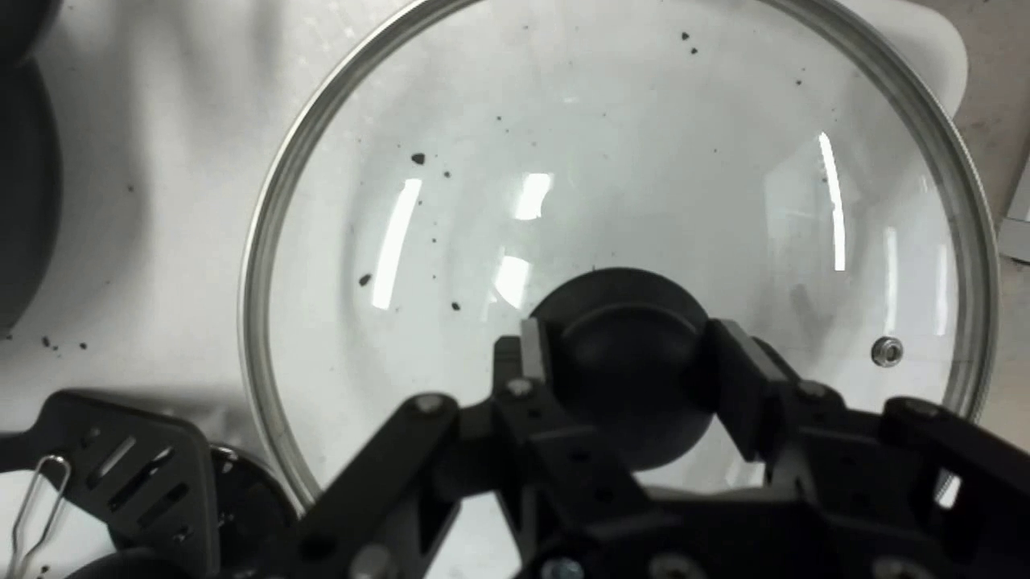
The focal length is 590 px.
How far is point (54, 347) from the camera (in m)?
0.283
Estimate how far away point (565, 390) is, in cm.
15.2
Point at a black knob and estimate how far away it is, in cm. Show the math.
Position in the image: (628, 378)
Endpoints: (606, 269), (661, 465)
Size in pixels = √((661 − 606)² + (465 − 269)²) = 204 px
True size ≈ 5.6 cm
Depth = focal length × true size / size in pixels = 590 × 5.6 / 204 = 16.2 cm
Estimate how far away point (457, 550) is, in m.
0.334
